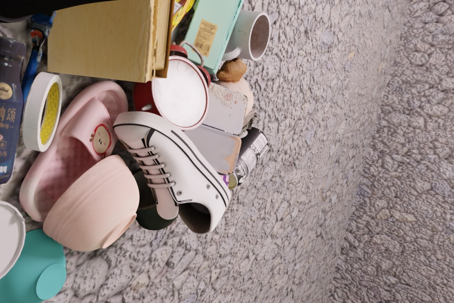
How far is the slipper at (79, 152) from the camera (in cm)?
63.0
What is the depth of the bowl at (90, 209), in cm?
63.6
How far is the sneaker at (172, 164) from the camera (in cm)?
67.3
